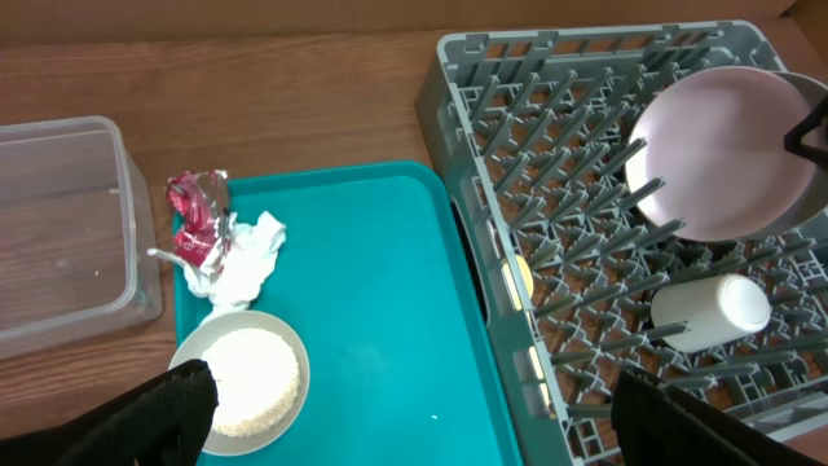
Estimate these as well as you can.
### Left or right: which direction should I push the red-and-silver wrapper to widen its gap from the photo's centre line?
left

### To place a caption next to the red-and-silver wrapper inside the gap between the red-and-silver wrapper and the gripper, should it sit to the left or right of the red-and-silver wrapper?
right

